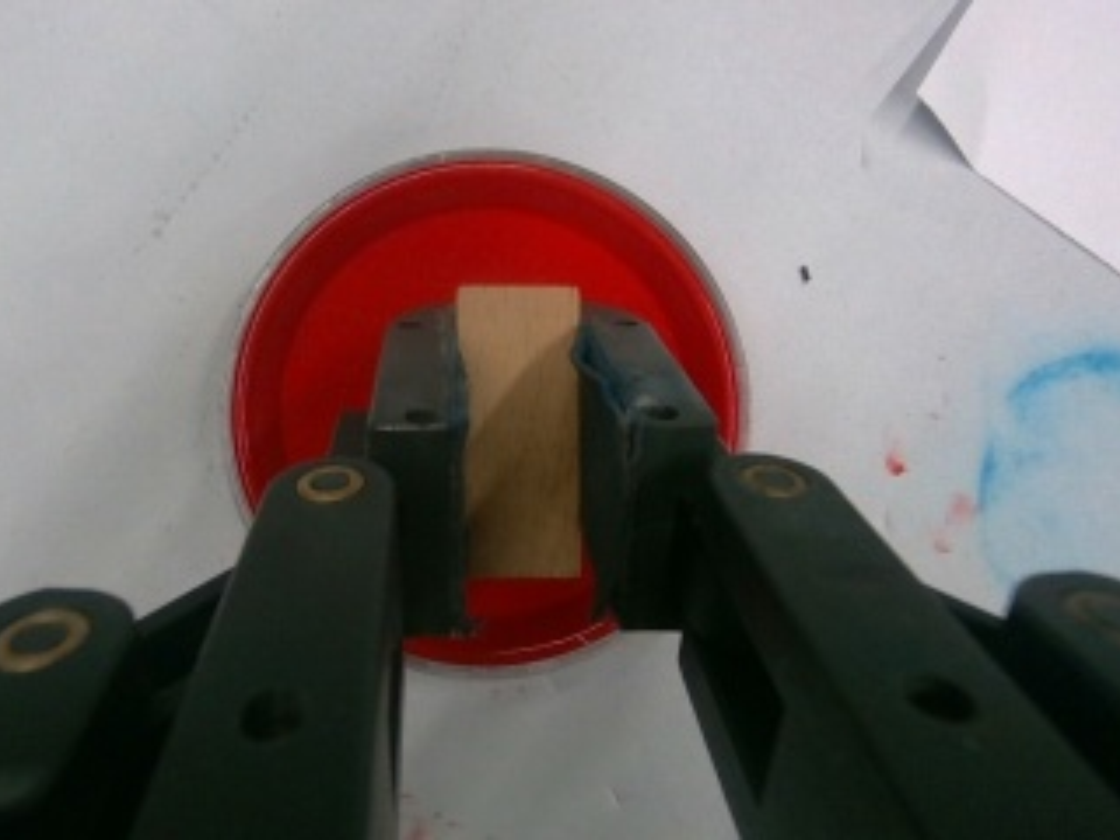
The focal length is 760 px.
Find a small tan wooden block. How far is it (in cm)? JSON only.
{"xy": [516, 320], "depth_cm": 9.8}
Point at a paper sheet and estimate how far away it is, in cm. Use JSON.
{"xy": [1069, 92], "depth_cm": 12.9}
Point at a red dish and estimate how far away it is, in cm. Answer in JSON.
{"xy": [505, 218], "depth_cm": 11.7}
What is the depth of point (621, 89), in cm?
13.0
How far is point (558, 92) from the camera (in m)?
0.130
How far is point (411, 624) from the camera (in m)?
0.084
